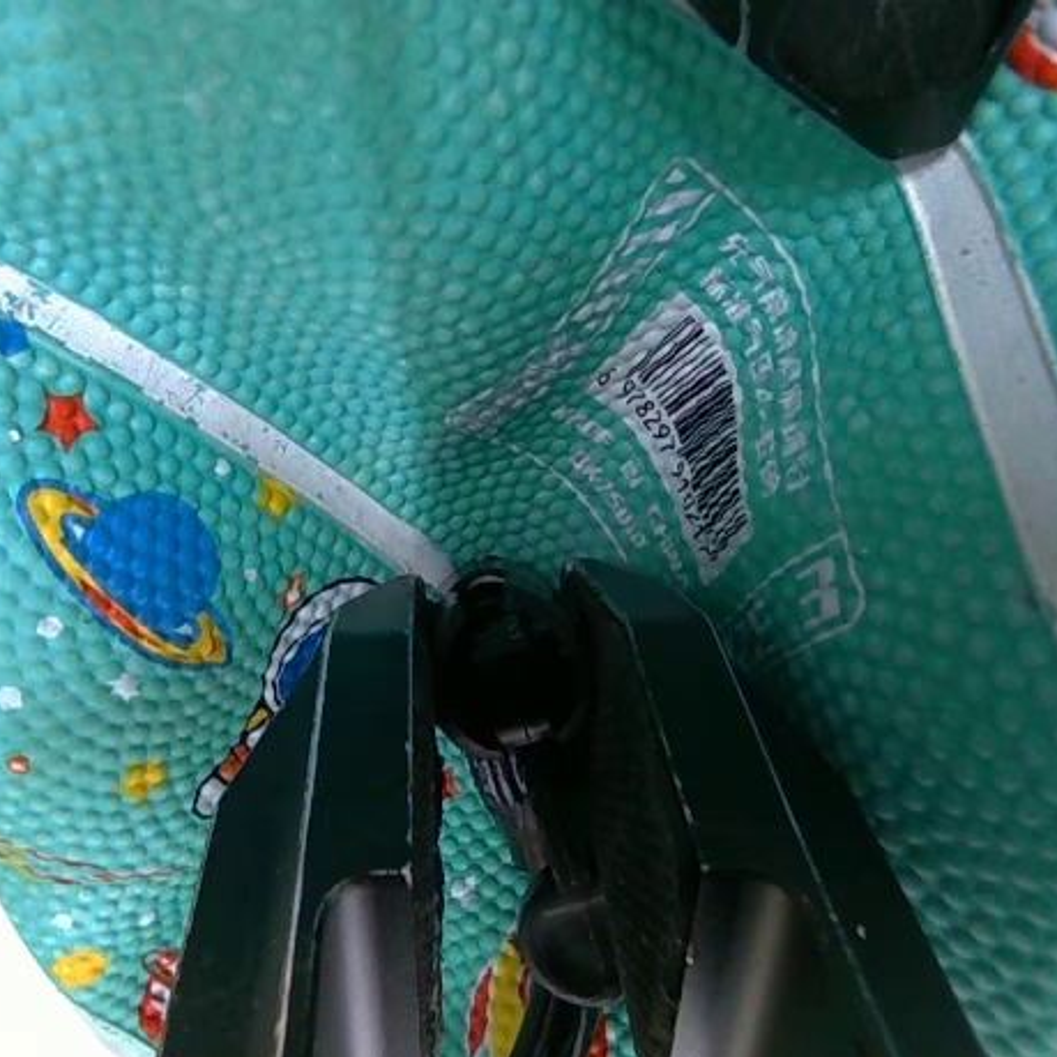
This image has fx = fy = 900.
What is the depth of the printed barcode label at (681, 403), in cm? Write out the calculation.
Real size ≈ 2.1 cm
Edges: (637, 329), (754, 527)
Size in the image = √((754 − 637)² + (527 − 329)²) = 230 px
Distance from the camera = focal length × real size / size in the image = 900 × 2.1 / 230 = 8.2 cm
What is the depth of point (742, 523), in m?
0.083
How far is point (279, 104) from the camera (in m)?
0.069
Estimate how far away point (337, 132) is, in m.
0.070
